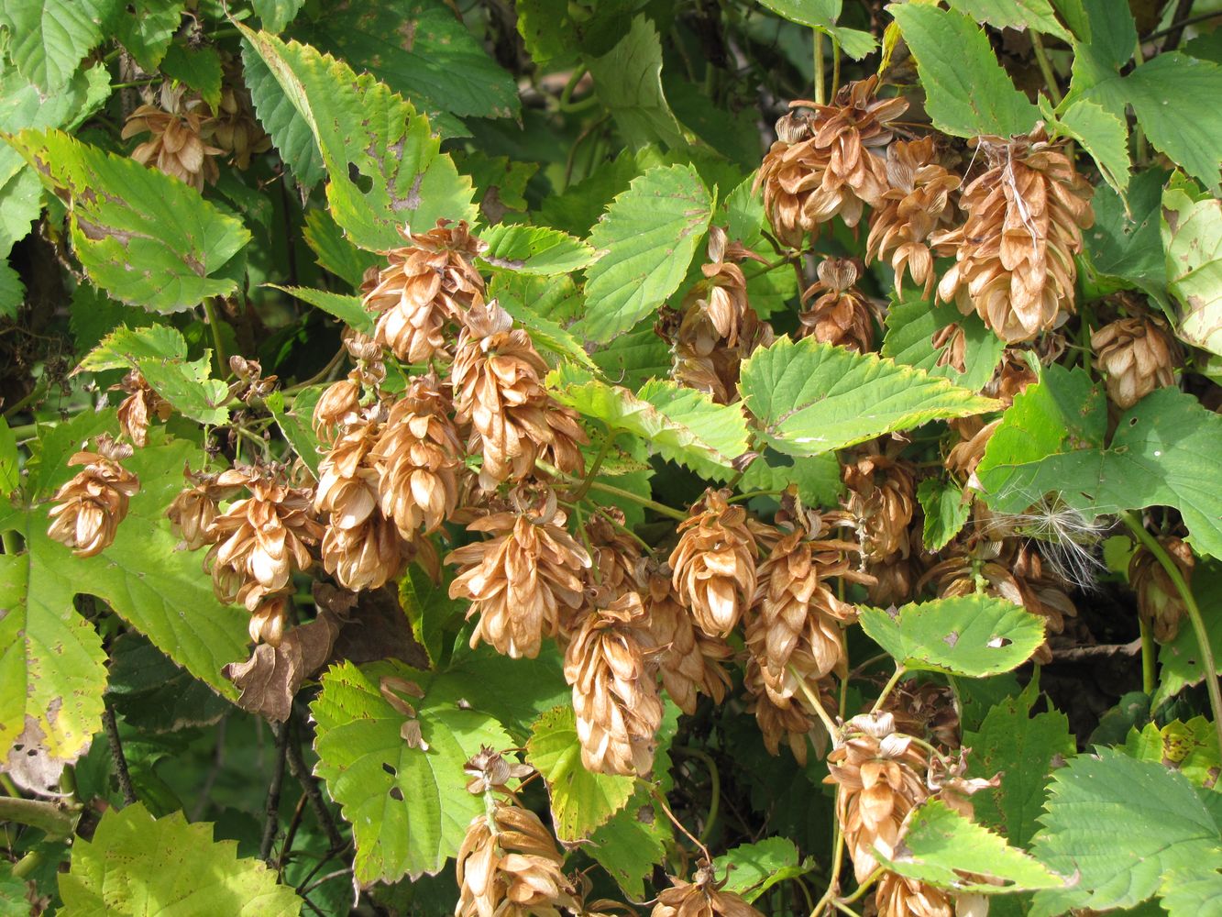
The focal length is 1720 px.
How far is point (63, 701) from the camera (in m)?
0.396
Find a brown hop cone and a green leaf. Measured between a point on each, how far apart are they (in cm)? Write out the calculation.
Brown hop cone: pixel (1018, 237), depth ≈ 37.4 cm
Green leaf: pixel (841, 396), depth ≈ 37.5 cm
Gap in the image plane ≈ 5.2 cm
Depth gap = 37.5 − 37.4 = 0.1 cm
Total distance = √(gap in the image plane² + depth gap²) = √(5.2² + 0.1²) = 5.2 cm
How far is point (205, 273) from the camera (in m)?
0.434
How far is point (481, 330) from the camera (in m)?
0.346
